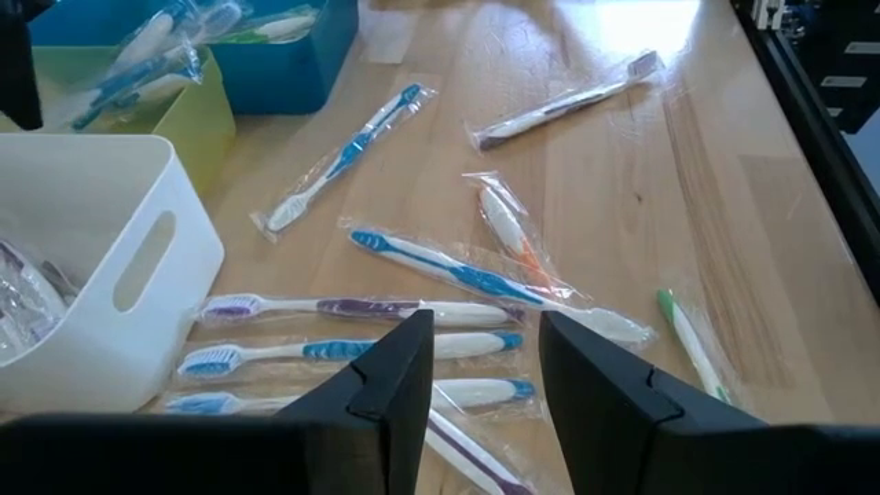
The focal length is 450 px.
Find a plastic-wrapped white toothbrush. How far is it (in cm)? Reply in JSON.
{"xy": [227, 310], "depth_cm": 25.9}
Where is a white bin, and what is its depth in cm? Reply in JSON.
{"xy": [99, 200], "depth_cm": 28.1}
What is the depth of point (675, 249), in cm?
27.9
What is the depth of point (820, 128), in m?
0.338
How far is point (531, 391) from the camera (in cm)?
22.7
